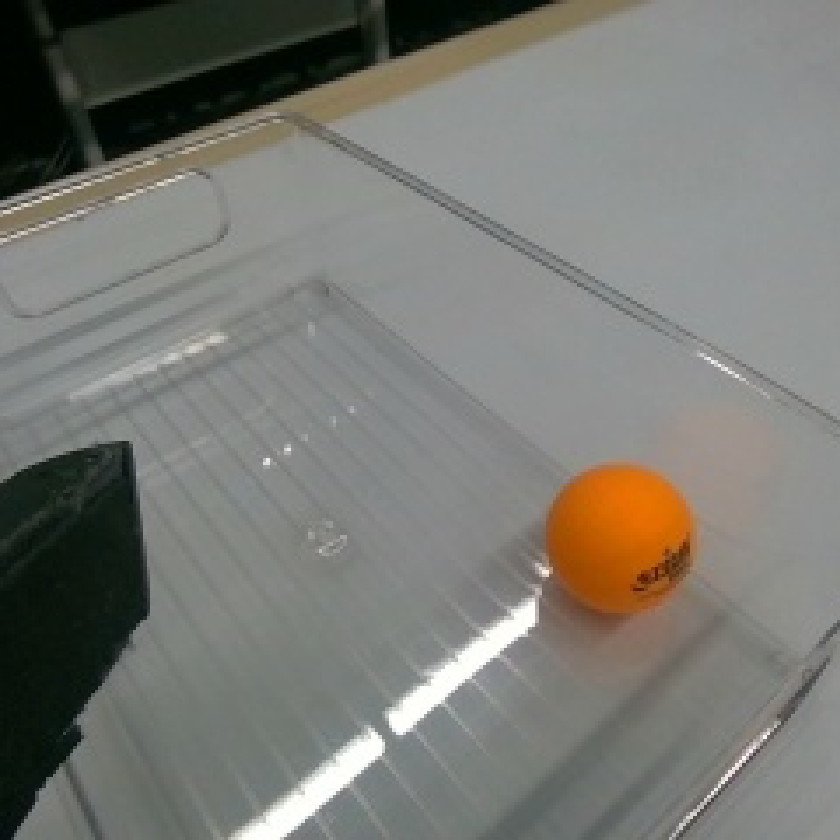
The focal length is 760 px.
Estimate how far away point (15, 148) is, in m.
1.401
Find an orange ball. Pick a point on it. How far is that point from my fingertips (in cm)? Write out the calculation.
Where the fingertips would meet: at (512, 470), depth: about 11.4 cm
Orange ball: at (621, 537), depth: about 19.4 cm
Ahead = object depth - fingertip depth = 19.4 - 11.4 = 8.0 cm
Right of the fingertips: about 3.5 cm
Down from the fingertips: about 2.2 cm
Total distance = sqrt(ahead^2 + right^2 + down^2) = sqrt(8.0^2 + 3.5^2 + 2.2^2) = 9.0 cm
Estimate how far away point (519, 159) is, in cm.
42.5
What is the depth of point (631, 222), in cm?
37.7
